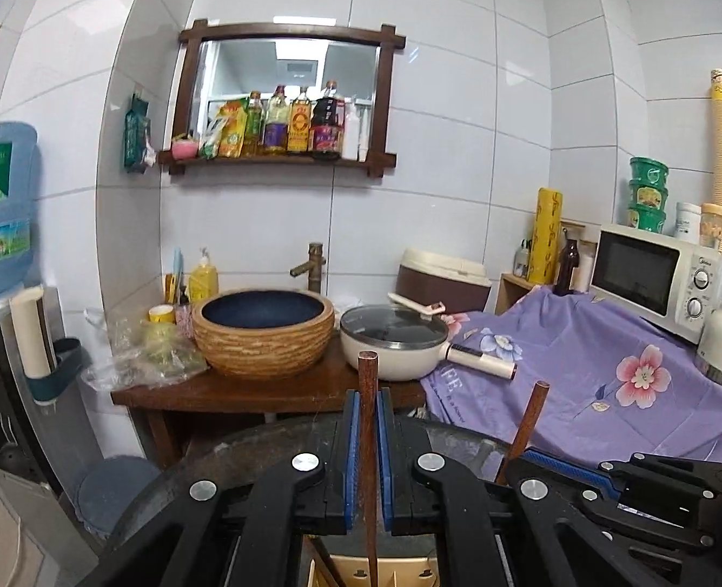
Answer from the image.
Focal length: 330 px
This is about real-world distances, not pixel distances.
Query: How far is pixel (291, 73) away from pixel (186, 318)? Reply in plain English.
Result: The 3D distance between pixel (291, 73) and pixel (186, 318) comes to 869 millimeters.
Query: Is pixel (484, 170) nearer to the camera than pixel (451, 320), or the other way round? Reply in plain English.
Result: Depth-wise, of pixel (451, 320) and pixel (484, 170), the nearer is pixel (451, 320).
Query: How much distance separates the camera from pixel (539, 166)? Reply in plain English.
Result: The camera sees pixel (539, 166) at a depth of 1178 millimeters.
Query: what is distance of pixel (381, 275) to the camera
Reply in plain English.
Result: Pixel (381, 275) is at a depth of 1179 millimeters.
Query: What's the spatial distance between pixel (324, 576) and pixel (484, 170)? Reply in plain English.
Result: From pixel (324, 576) to pixel (484, 170) it is 1282 millimeters.
Query: Need depth of pixel (291, 73) from the camera. Reply in plain English.
Result: From the lens, pixel (291, 73) is about 935 millimeters away.
Query: Estimate the camera's range to pixel (324, 576). Reply in plain English.
Result: Pixel (324, 576) appears at a camera distance of 205 millimeters.
